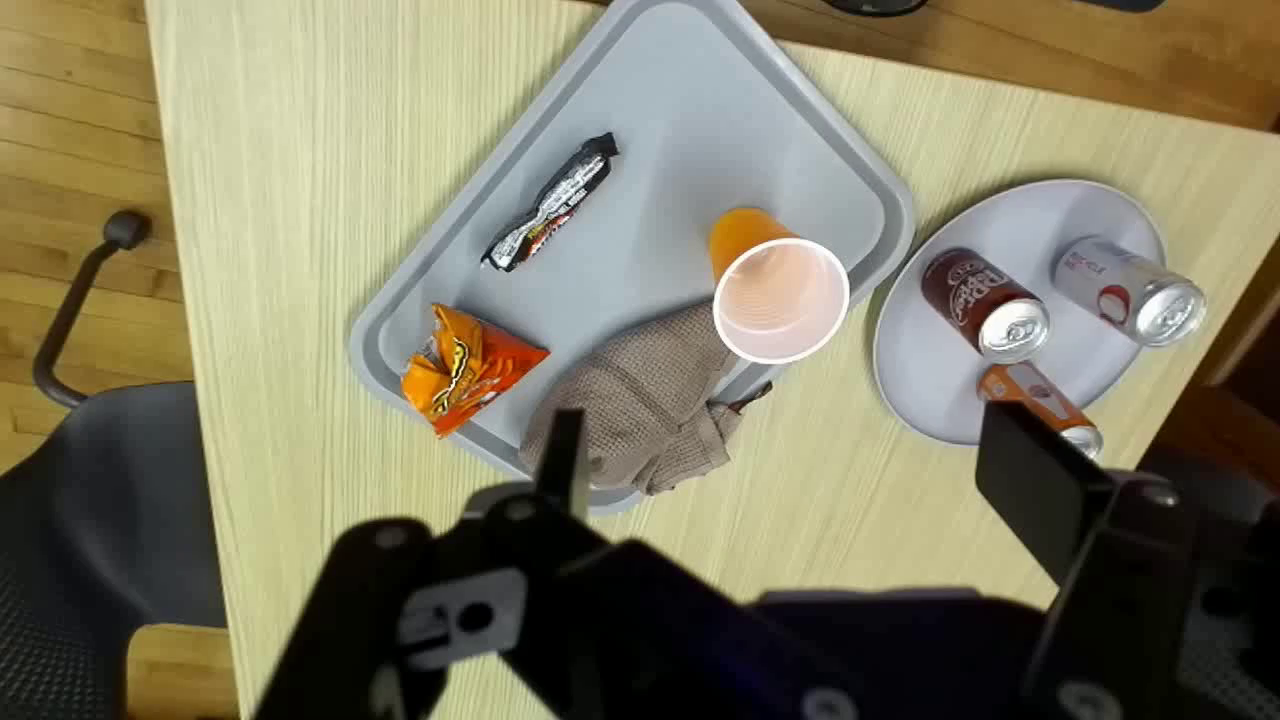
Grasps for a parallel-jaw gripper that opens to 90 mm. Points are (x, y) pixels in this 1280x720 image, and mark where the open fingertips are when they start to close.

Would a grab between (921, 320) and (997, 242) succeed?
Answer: No

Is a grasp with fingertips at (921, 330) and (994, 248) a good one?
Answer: No

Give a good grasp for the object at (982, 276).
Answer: [[956, 348], [1033, 275]]

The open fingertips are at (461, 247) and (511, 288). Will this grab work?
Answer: No

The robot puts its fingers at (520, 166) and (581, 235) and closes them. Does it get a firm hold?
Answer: Yes

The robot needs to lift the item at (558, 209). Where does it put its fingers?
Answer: [[527, 176], [578, 222]]

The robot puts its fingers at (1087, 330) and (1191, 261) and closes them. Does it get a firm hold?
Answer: Yes

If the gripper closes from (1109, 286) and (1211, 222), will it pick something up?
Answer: No

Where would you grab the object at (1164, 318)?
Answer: [[1104, 337], [1177, 257]]

